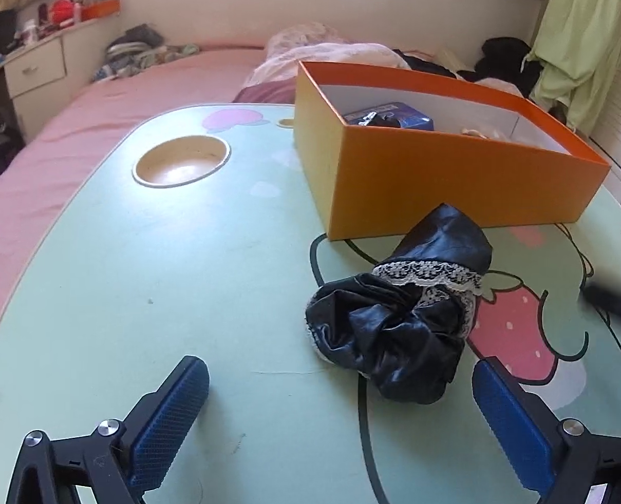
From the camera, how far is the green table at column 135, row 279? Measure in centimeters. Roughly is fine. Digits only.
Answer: 15
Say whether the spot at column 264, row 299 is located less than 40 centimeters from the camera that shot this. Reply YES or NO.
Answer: YES
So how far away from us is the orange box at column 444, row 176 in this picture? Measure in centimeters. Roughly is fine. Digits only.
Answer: 16
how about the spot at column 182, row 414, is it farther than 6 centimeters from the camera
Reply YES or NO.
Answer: YES
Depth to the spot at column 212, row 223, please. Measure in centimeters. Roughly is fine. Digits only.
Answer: 18
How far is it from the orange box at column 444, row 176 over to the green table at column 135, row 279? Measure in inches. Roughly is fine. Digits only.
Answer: 7
